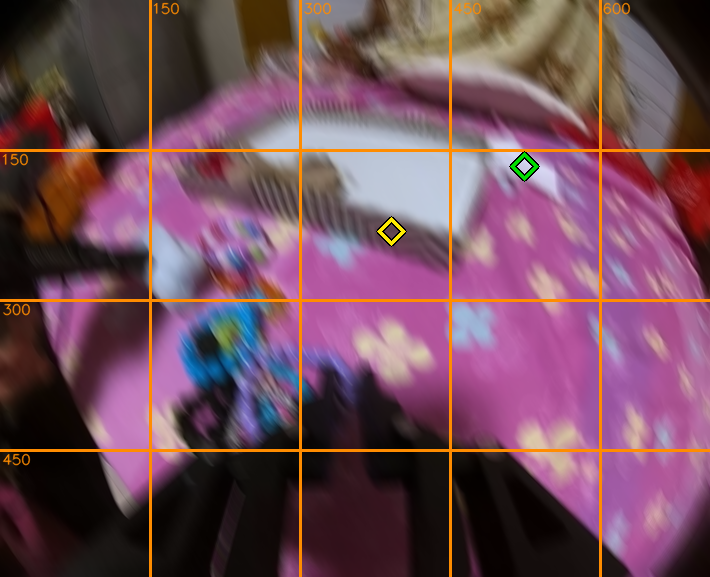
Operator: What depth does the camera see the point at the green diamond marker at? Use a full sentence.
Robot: The point at the green diamond marker sits 26.1 cm from the camera.
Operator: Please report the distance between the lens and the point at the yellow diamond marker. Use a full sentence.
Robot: The estimated depth of the point at the yellow diamond marker from the camera is 18.7 cm.
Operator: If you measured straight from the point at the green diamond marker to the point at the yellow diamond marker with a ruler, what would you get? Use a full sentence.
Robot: In the real scene, the point at the green diamond marker and the point at the yellow diamond marker are separated by 24.9 cm, point to point.
